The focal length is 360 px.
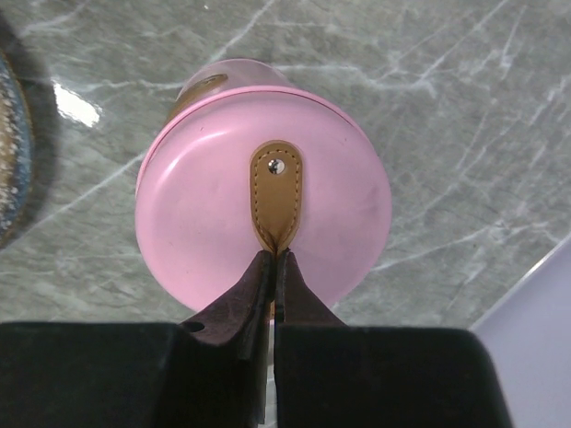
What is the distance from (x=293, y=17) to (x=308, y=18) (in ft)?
0.035

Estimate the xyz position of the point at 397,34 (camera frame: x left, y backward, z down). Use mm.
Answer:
(-85, -272, -136)

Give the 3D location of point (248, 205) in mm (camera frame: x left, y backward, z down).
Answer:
(14, -138, -3)

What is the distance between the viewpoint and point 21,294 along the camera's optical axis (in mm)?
326

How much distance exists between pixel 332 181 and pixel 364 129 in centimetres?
18.4

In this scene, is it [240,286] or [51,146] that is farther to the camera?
[51,146]

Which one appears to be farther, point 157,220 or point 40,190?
point 40,190

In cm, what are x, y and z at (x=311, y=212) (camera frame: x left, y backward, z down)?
(-1.0, -13.9, -0.1)

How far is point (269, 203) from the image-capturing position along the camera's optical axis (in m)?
0.136

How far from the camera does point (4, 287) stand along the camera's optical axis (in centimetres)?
32.0

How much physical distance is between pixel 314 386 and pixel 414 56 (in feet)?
0.993

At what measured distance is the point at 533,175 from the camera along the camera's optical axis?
34.4 centimetres

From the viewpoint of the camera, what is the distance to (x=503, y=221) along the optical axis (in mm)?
364

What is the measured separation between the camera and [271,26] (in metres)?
0.258

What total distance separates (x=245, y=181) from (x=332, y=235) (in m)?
0.040

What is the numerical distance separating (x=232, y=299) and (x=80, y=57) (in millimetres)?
242

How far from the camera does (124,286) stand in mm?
337

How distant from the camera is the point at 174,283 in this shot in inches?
5.96

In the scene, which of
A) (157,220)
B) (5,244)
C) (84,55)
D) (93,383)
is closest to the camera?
(93,383)

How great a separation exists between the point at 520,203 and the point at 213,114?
1.147 ft

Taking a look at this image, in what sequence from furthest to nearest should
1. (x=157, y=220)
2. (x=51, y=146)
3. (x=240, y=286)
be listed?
(x=51, y=146)
(x=157, y=220)
(x=240, y=286)

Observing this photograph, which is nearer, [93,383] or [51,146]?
[93,383]

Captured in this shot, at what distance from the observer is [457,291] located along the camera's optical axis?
39.8 centimetres
